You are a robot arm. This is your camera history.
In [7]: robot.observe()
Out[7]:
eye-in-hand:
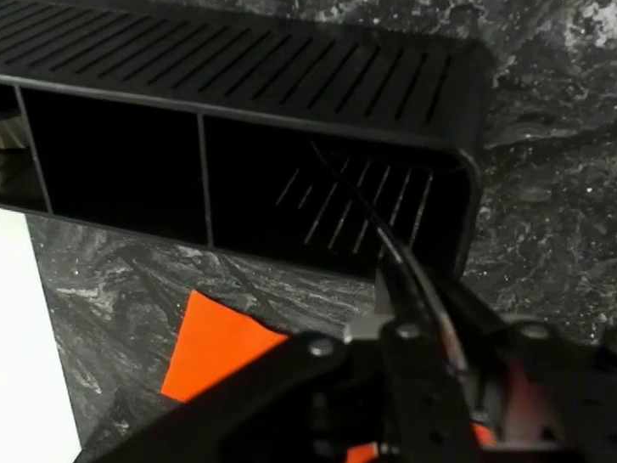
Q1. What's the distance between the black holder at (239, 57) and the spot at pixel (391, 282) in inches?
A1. 5.3

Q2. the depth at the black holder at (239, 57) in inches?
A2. 9.9

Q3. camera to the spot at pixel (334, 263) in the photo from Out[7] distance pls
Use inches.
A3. 9.6

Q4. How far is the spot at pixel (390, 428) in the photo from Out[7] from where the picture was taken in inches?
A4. 3.8

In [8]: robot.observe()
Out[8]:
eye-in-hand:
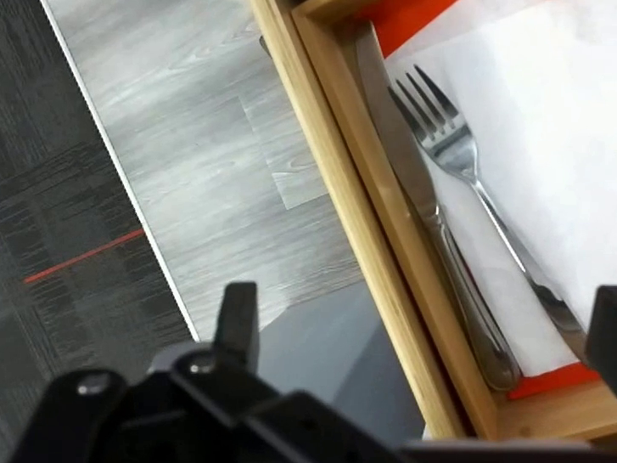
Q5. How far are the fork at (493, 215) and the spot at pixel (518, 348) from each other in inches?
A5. 3.2

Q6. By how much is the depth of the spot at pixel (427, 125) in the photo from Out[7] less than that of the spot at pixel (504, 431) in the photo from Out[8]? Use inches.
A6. 5.4

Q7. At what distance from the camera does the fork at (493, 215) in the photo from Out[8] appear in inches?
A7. 13.8

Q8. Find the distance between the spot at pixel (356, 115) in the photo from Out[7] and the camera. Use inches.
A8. 8.3

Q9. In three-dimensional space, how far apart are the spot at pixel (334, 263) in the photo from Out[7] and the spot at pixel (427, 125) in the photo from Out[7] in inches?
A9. 2.7

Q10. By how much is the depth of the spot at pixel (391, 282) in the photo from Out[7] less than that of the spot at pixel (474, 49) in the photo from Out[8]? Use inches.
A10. 6.8

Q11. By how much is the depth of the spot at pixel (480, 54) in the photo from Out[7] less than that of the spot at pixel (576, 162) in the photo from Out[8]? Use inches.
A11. 2.2

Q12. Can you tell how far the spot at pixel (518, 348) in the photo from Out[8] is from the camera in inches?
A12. 14.2

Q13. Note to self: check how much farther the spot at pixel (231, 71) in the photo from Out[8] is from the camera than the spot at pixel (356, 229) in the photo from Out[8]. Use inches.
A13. 32.4

